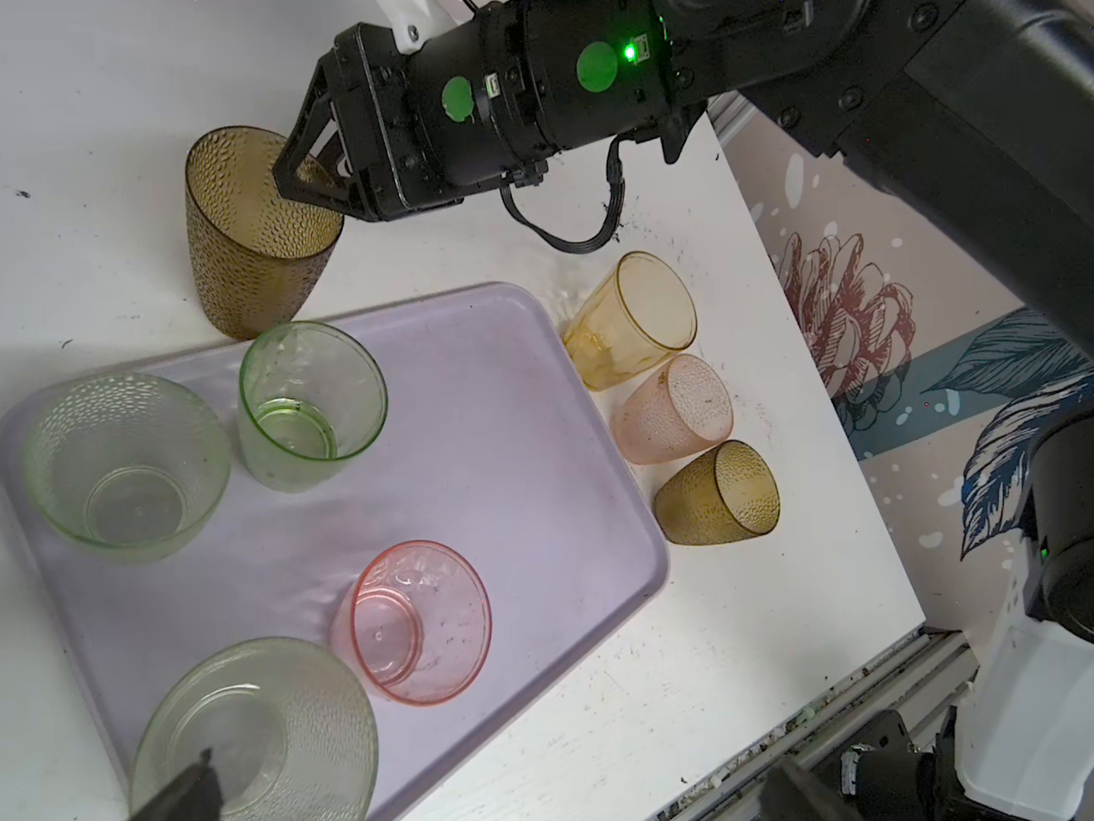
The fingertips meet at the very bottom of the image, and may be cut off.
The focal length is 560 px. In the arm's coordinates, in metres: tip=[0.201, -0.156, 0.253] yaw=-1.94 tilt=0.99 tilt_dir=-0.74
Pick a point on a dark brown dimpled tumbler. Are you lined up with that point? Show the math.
Dark brown dimpled tumbler: pixel (256, 218)
Spot straight below the gripper: (302, 768)
Error right in the picture ≈ -0.050 m
Error up in the picture ≈ 0.283 m
Picture right, in the arm's axes = (cos(yaw), sin(yaw)) = (cos(-1.94), sin(-1.94)) = (-0.361, -0.933)
Picture up, in the arm's axes = (-sin(yaw), cos(yaw)) = (0.933, -0.361)
Move = error right × picture right + error up × picture up = -0.050 × (-0.361, -0.933) + 0.283 × (0.933, -0.361) = (0.282, -0.056) m
Goal = tip + move = (0.201, -0.156) + (0.282, -0.056) = (0.483, -0.212) m
Distance to move = √(0.282² + (-0.056)²) = 0.288 m
Lined up (within 0.02 m)? 0.288 ≥ 0.02, so no
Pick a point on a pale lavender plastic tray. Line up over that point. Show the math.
Pale lavender plastic tray: pixel (494, 470)
Spot straight below the gripper: (302, 768)
Error right in the picture ≈ 0.138 m
Error up in the picture ≈ 0.180 m
Picture right, in the arm's axes = (cos(yaw), sin(yaw)) = (cos(-1.94), sin(-1.94)) = (-0.361, -0.933)
Picture up, in the arm's axes = (-sin(yaw), cos(yaw)) = (0.933, -0.361)
Move = error right × picture right + error up × picture up = 0.138 × (-0.361, -0.933) + 0.180 × (0.933, -0.361) = (0.118, -0.194) m
Goal = tip + move = (0.201, -0.156) + (0.118, -0.194) = (0.319, -0.350) m
Distance to move = √(0.118² + (-0.194)²) = 0.227 m
Lined up before the move (within 0.02 m)? 0.227 ≥ 0.02, so no
